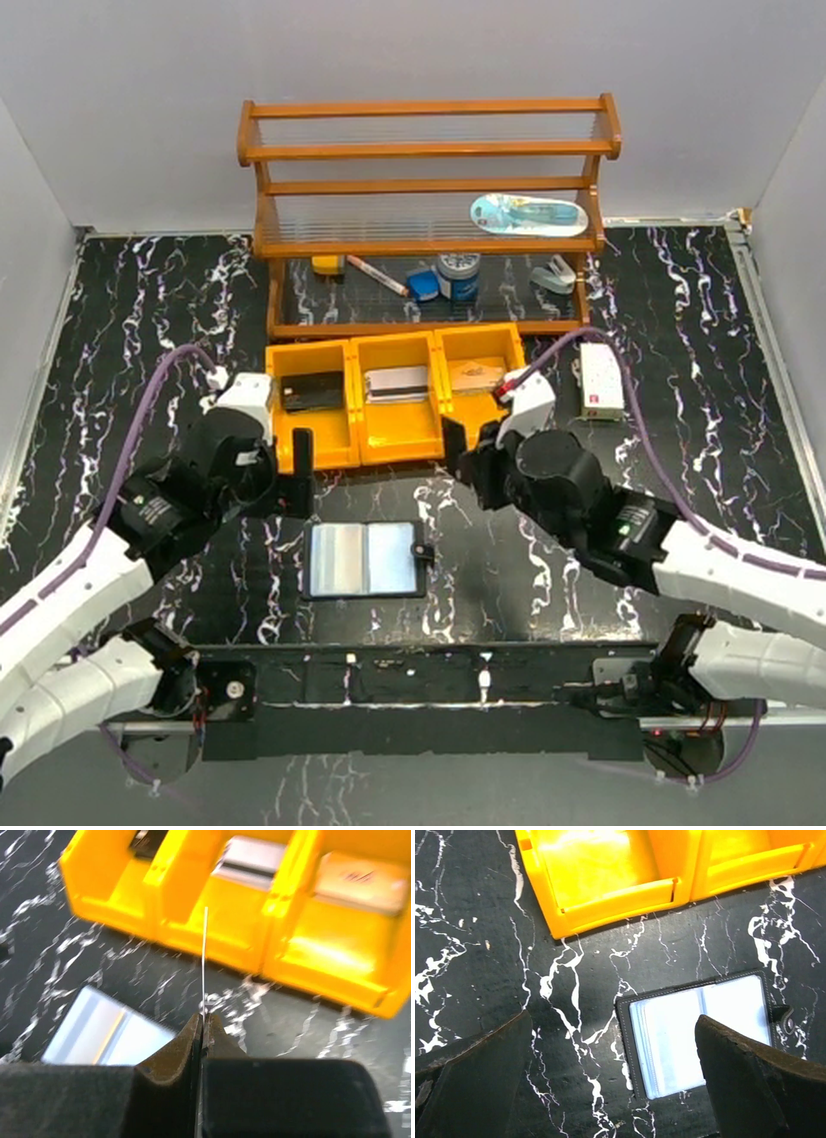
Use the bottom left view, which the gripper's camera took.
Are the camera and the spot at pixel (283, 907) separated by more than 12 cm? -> Yes
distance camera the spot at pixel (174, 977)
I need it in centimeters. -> 32.1 cm
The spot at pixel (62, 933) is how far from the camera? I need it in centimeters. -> 38.3 cm
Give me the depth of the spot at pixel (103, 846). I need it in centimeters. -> 33.4 cm
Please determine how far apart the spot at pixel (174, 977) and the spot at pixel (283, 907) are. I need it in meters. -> 0.147 m
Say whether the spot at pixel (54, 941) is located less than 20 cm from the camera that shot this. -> No
